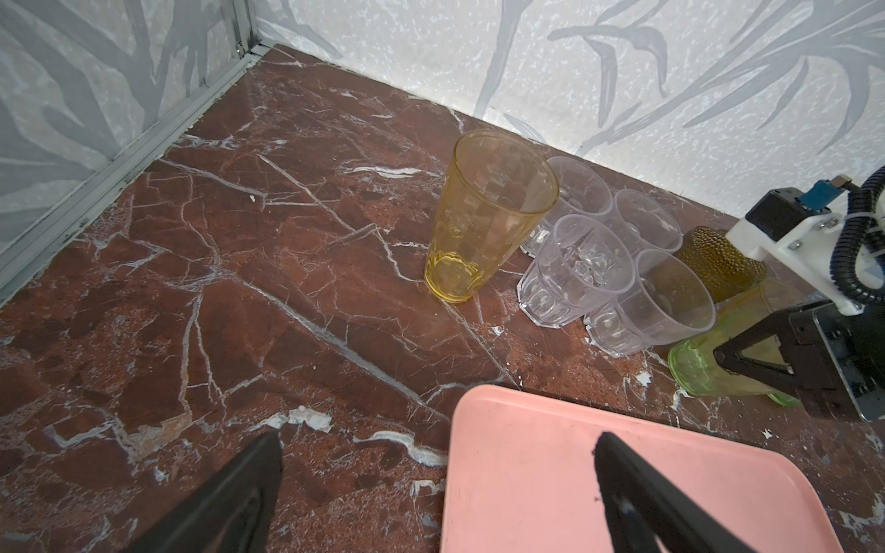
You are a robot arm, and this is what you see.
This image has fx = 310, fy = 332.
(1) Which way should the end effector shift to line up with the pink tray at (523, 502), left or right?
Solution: right
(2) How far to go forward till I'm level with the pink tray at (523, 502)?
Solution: approx. 8.0 cm
